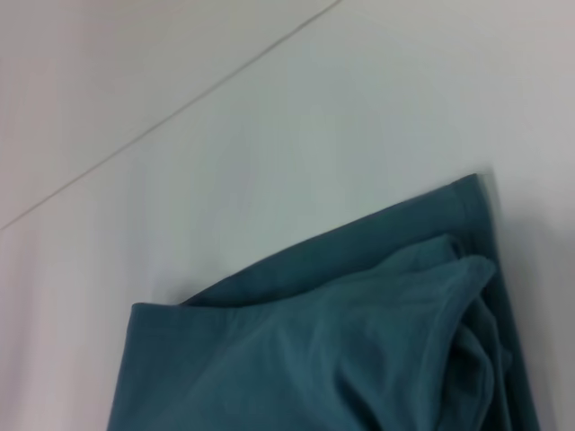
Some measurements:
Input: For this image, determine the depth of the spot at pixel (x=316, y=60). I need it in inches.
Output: 13.9 in.
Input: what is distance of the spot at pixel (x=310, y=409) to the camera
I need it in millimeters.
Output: 270 mm.
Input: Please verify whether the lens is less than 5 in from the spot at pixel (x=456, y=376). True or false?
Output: False.
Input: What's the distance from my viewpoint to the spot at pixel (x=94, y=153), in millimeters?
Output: 548 mm.
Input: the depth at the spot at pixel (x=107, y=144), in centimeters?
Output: 53.3 cm.
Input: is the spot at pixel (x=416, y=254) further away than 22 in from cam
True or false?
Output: False.
